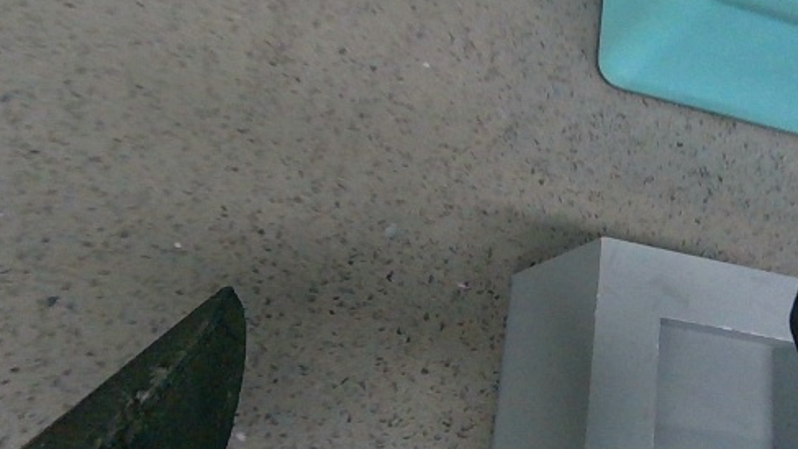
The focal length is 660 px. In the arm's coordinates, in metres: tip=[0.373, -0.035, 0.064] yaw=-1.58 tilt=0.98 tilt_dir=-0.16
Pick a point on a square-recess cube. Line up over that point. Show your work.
Square-recess cube: at (695, 431)
Spot straight below the gripper: (371, 412)
Gap right in the picture ~ 0.088 m
Gap up in the picture ~ -0.009 m
Picture right, in the arm's axes = (cos(yaw), sin(yaw)) = (cos(-1.58), sin(-1.58)) = (-0.009, -1.000)
Picture up, in the arm's axes = (-sin(yaw), cos(yaw)) = (1.000, -0.009)
Move = gap right * picture right + gap up * picture up = 0.088 * (-0.009, -1.000) + (-0.009) * (1.000, -0.009) = (-0.010, -0.088) m
Goal = tip + move = (0.373, -0.035) + (-0.010, -0.088) = (0.363, -0.123) m
Length of the move = sqrt((-0.010)**2 + (-0.088)**2) = 0.089 m
Lined up before moving (within 0.02 m)? 0.089 >= 0.02, so no
